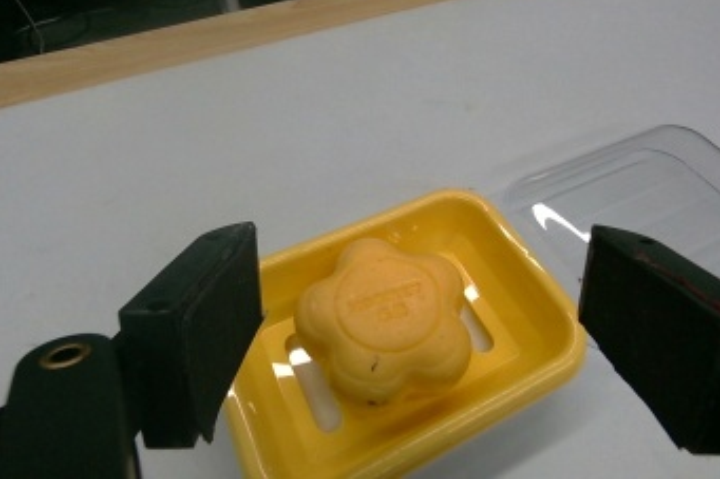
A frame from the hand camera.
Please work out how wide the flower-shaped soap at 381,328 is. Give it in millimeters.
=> In reality, the flower-shaped soap at 381,328 is 58 mm wide.
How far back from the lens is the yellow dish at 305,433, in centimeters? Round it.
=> The range from the camera to the yellow dish at 305,433 is 17 cm.
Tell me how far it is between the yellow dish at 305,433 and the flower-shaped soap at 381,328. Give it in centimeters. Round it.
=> The real-world distance between the yellow dish at 305,433 and the flower-shaped soap at 381,328 is approximately 5 cm.
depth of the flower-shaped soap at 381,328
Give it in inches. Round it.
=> From the lens, the flower-shaped soap at 381,328 is about 6 in away.
